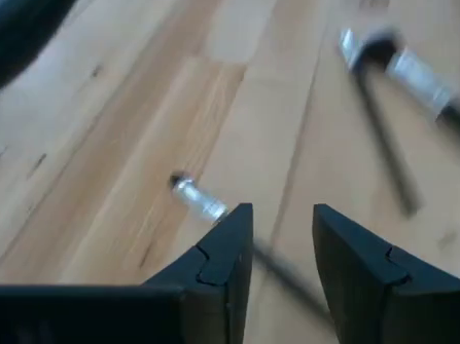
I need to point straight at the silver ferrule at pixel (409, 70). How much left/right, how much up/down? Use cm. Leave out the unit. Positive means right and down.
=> +8.4, -3.9
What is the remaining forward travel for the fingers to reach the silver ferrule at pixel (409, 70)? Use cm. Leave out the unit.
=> 11.4
